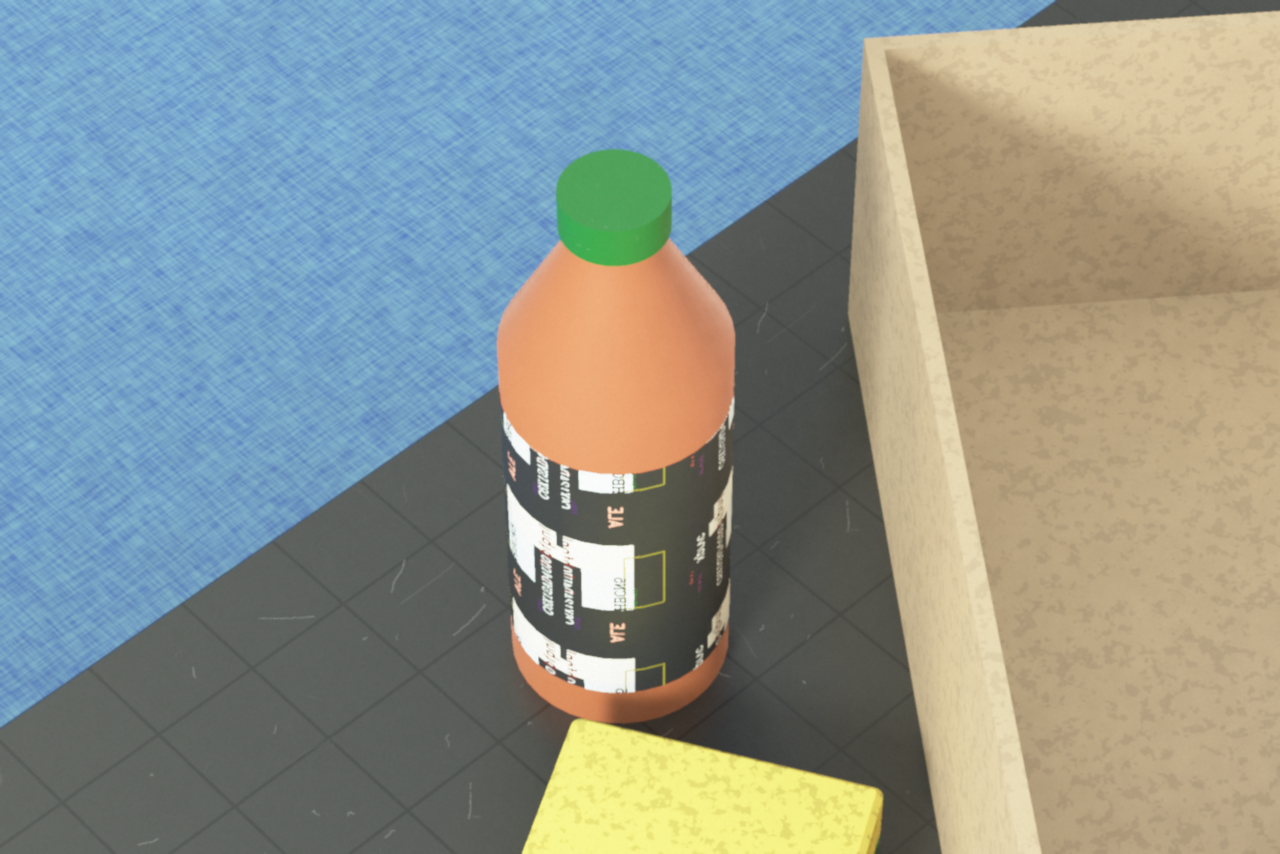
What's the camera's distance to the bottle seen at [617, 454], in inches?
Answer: Approx. 38.0 inches.
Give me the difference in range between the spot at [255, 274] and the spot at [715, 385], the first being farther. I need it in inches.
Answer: Approx. 44.0 inches.
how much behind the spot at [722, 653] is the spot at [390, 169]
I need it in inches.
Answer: Approx. 42.3 inches.
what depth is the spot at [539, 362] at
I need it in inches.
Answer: Approx. 37.7 inches.
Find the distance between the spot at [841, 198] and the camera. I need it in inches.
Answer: Approx. 47.1 inches.
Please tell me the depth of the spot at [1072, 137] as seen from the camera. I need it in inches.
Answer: Approx. 43.4 inches.
